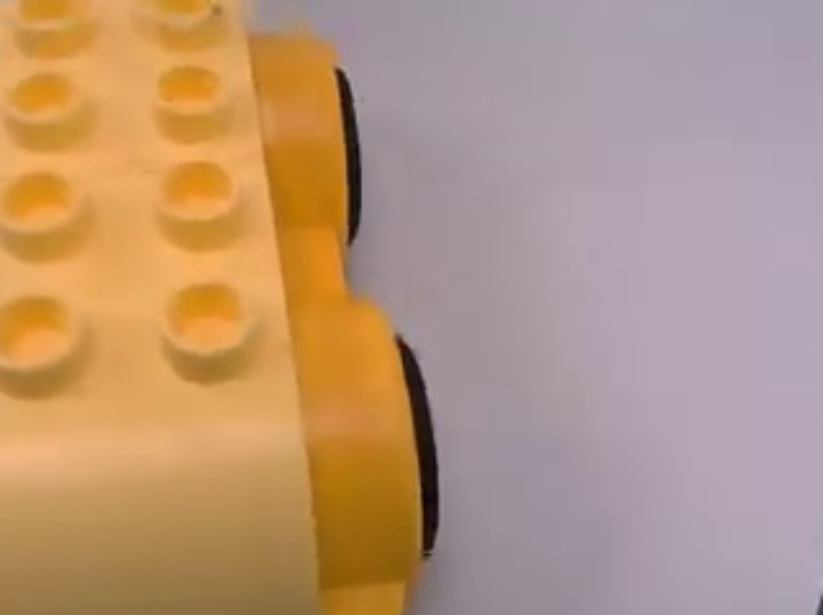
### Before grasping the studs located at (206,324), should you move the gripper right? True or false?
false

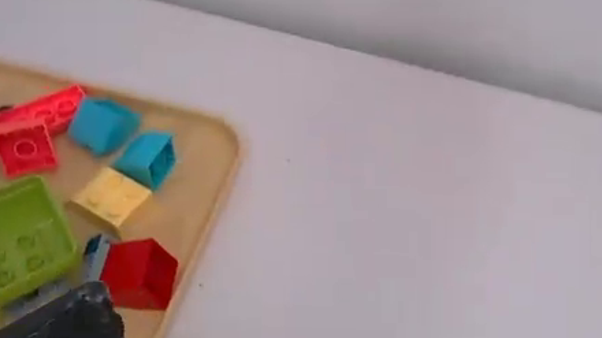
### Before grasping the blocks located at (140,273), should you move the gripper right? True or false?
false

